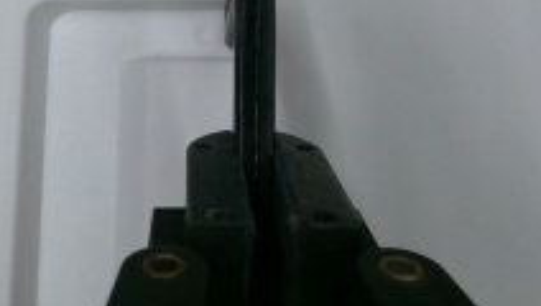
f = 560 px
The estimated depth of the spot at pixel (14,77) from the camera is 0.13 meters.
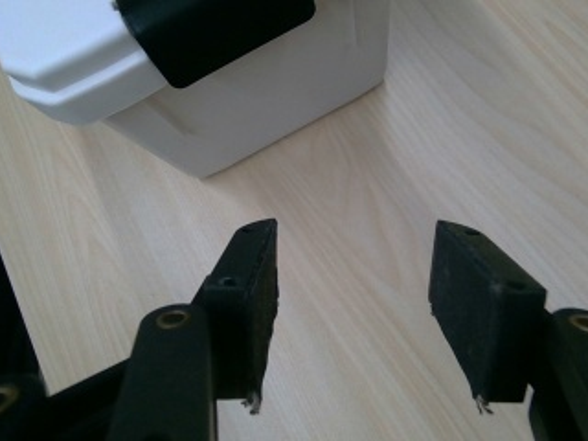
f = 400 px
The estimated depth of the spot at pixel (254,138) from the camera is 0.26 meters.
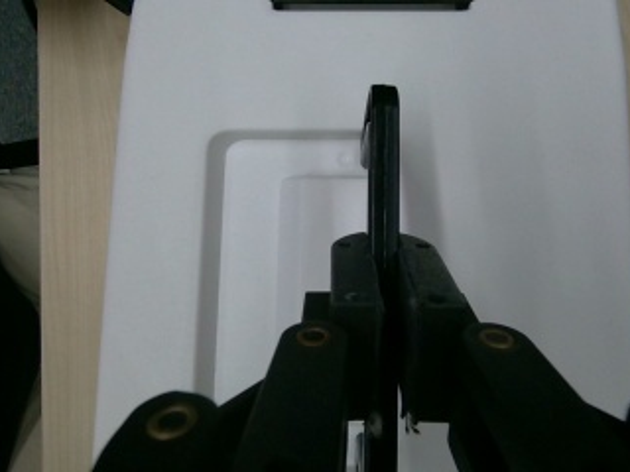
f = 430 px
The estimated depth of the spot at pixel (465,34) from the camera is 0.13 meters.
